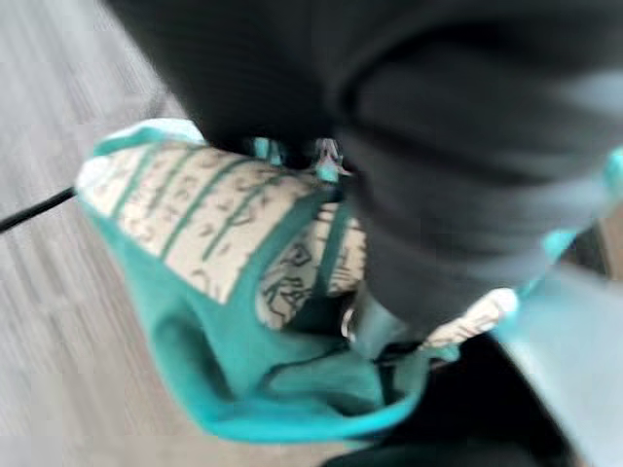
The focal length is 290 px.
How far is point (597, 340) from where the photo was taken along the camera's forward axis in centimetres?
12.9

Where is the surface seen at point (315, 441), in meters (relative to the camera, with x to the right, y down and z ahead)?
(-0.001, 0.073, 0.109)

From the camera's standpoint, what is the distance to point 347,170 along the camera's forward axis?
4.06 inches

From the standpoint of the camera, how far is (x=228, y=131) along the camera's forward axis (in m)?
0.09

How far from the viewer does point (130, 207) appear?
0.338 feet

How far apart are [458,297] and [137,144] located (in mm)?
123

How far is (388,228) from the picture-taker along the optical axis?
0.08 meters

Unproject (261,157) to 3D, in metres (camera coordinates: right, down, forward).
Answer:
(-0.022, -0.033, 0.112)

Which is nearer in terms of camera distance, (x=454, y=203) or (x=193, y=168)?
(x=454, y=203)

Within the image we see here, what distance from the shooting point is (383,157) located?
0.212 feet

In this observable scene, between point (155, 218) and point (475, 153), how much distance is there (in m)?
0.10

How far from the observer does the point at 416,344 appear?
10.6 centimetres

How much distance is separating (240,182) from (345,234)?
0.131 feet

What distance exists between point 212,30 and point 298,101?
0.02 metres

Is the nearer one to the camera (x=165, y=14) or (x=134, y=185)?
(x=165, y=14)

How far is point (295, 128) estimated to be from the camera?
8.6 cm

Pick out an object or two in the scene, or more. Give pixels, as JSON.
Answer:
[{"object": "teal cloth", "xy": [243, 378]}]

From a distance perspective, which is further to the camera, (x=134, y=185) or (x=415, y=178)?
(x=134, y=185)
